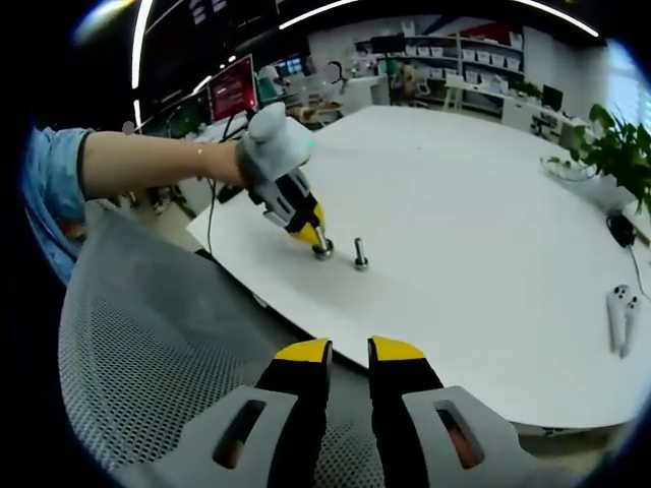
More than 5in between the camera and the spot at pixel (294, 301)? Yes.
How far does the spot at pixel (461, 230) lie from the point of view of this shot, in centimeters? 34.1cm.
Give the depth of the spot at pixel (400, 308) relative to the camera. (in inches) 10.6in.
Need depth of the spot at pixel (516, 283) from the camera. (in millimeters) 247mm.
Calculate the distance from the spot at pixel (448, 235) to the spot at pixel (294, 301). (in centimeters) 27.5cm.
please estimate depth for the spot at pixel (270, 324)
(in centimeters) 29.0cm.
